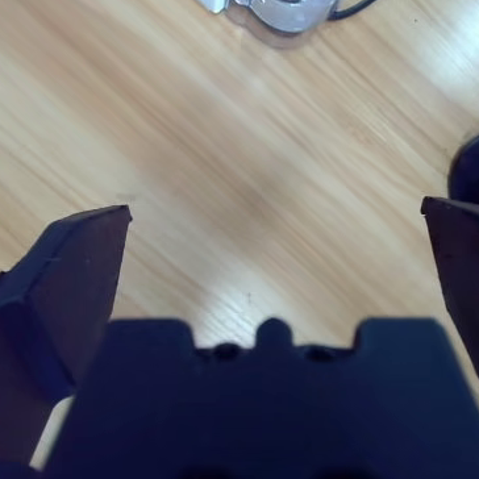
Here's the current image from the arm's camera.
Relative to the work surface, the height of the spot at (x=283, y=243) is 0.000 m.
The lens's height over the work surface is 0.299 m.
